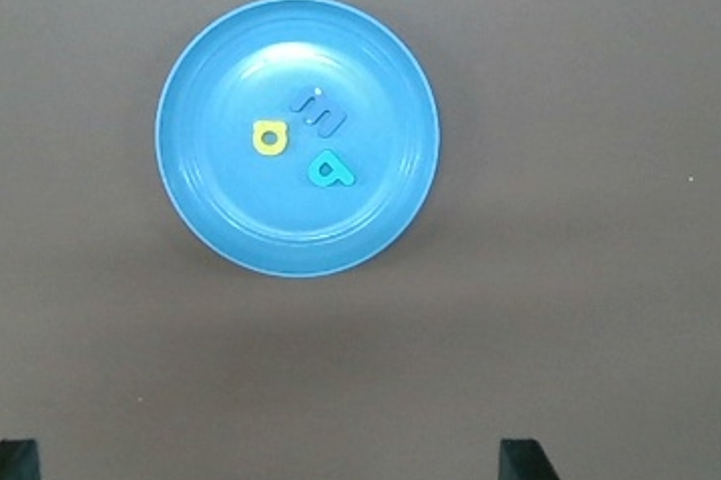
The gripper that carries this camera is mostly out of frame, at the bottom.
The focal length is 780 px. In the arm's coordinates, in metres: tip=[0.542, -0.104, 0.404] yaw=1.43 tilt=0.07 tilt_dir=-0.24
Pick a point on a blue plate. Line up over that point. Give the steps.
Blue plate: pixel (296, 125)
Where the gripper would land: (311, 161)
Offset right in the picture ≈ -0.010 m
Offset up in the picture ≈ 0.027 m
Picture right, in the arm's axes = (cos(yaw), sin(yaw)) = (cos(1.43), sin(1.43)) = (0.140, 0.990)
Picture up, in the arm's axes = (-sin(yaw), cos(yaw)) = (-0.990, 0.140)
Move = offset right × picture right + offset up × picture up = -0.010 × (0.140, 0.990) + 0.027 × (-0.990, 0.140) = (-0.028, -0.006) m
New position = tip + move = (0.542, -0.104) + (-0.028, -0.006) = (0.514, -0.110) m
Distance to move = √((-0.028)² + (-0.006)²) = 0.029 m
Already lined up (within 0.02 m)? 0.029 ≥ 0.02, so no
